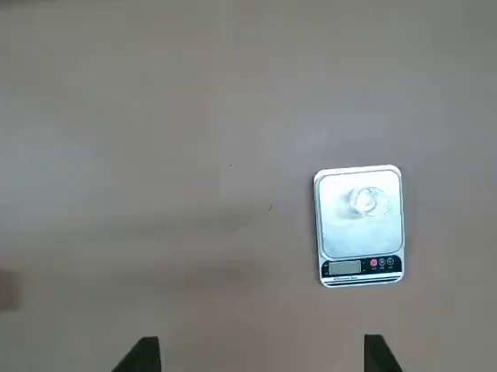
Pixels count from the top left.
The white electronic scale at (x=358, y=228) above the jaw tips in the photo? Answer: yes
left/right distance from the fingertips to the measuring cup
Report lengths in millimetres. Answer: 142 right
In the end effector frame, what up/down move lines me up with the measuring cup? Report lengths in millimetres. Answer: 32 up
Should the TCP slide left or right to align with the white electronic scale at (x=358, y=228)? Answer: right
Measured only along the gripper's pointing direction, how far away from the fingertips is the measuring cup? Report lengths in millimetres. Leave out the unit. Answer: 420
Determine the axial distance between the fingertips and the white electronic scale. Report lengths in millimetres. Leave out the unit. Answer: 424
